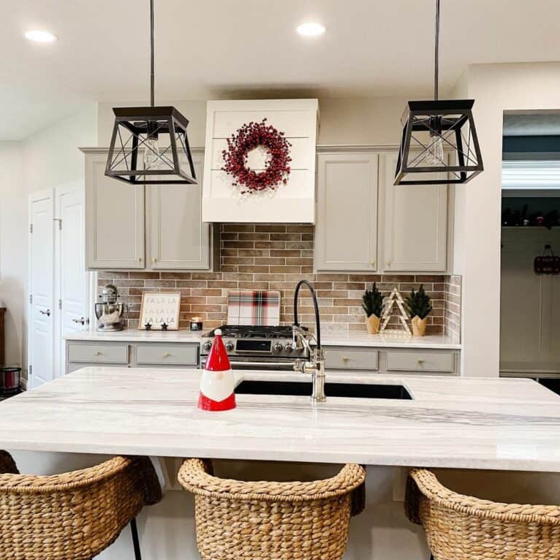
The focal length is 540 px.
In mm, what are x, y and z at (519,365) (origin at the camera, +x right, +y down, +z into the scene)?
(3144, 1118, 7062)

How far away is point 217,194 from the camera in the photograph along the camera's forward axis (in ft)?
13.0

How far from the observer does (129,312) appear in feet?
14.9

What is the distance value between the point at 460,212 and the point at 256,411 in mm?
2465

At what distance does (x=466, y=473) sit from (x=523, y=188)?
18.3ft

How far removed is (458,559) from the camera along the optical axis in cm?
143

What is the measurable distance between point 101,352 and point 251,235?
1485 millimetres

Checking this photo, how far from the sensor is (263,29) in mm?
3102

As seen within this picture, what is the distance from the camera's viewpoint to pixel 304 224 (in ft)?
13.5

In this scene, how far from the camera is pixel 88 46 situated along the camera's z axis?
3363 millimetres

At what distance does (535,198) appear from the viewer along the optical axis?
6969 millimetres

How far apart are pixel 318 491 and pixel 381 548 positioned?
2.35 ft

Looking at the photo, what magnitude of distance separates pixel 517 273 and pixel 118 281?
5.17 metres

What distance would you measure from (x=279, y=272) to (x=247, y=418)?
2.63 metres

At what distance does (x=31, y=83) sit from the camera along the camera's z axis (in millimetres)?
4086

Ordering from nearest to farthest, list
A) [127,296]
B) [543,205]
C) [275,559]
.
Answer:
1. [275,559]
2. [127,296]
3. [543,205]

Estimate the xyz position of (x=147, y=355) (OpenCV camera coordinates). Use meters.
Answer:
(-0.97, 0.55, 3.93)

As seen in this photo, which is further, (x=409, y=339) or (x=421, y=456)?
(x=409, y=339)

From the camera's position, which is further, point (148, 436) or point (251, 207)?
point (251, 207)

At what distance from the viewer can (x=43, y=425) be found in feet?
5.82

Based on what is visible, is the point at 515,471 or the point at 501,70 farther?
the point at 501,70

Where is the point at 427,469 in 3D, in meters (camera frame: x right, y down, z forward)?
(0.43, 0.55, 1.57)

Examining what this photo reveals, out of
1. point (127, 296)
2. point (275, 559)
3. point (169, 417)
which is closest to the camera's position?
point (275, 559)
